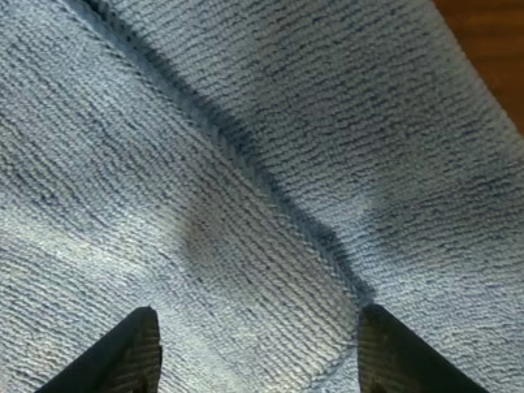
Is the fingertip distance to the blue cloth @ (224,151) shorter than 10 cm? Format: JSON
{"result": true}
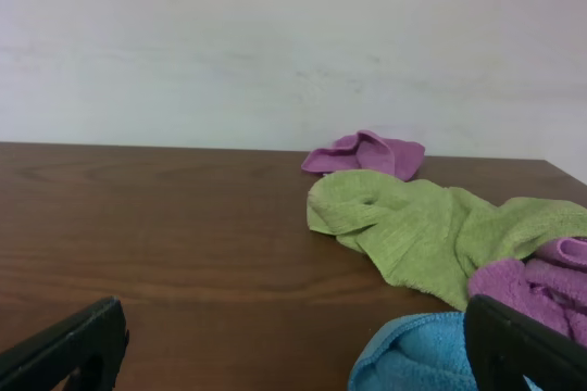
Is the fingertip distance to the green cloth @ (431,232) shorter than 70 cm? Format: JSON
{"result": true}
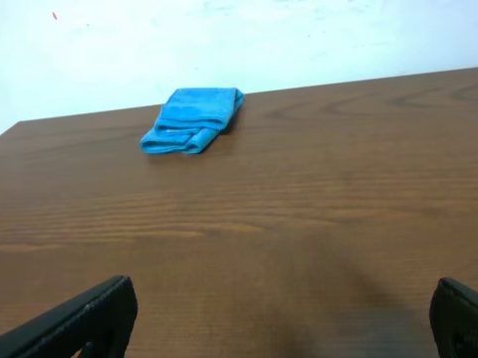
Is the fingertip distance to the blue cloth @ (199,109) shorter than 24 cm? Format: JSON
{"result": false}
